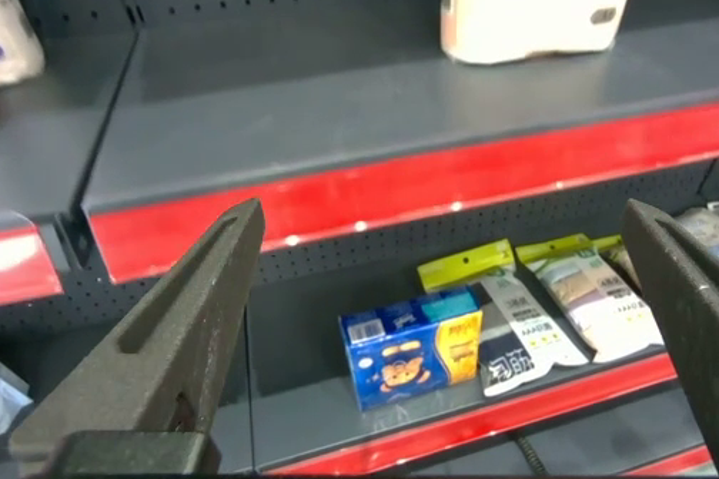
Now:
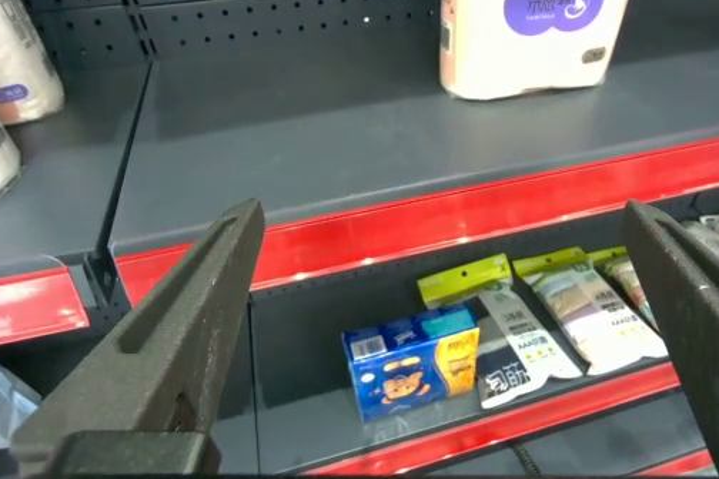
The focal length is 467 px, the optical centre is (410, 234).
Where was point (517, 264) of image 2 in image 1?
[520, 250]
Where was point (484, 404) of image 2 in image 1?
[486, 391]
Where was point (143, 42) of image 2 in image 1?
[129, 9]
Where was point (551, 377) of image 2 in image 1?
[556, 364]
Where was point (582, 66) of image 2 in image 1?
[591, 27]
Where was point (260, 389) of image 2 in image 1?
[254, 376]
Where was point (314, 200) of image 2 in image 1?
[306, 157]
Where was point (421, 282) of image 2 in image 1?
[421, 269]
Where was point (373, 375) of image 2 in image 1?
[371, 360]
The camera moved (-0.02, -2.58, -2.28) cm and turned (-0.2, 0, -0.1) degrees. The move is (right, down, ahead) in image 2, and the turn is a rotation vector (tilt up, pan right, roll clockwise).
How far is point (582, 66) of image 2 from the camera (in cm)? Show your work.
In image 1: (591, 27)
Lens distortion: small
With the camera's turn undone = (591, 27) rotated by (0.2, 0, 0.1) degrees = (592, 25)
Disparity in y = 25 - 66 = -41 px
Pixels from centre = 25 - 234 = -209 px
Depth = (focal length × move down - pixels from centre × move ahead) / disparity = (467 × (-2.58) - (-209) × (-2.28)) / (-41) = (-1204.86 - 476.52) / (-41) = -1681.38 / (-41) = 41.0 cm
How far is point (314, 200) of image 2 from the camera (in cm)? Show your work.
In image 1: (306, 157)
Lens distortion: small
With the camera's turn undone = (306, 157) rotated by (0.2, 0, 0.1) degrees = (306, 155)
Disparity in y = 155 - 200 = -45 px
Pixels from centre = 155 - 234 = -79 px
Depth = (focal length × move down - pixels from centre × move ahead) / disparity = (467 × (-2.58) - (-79) × (-2.28)) / (-45) = (-1204.86 - 180.12) / (-45) = -1384.98 / (-45) = 30.8 cm
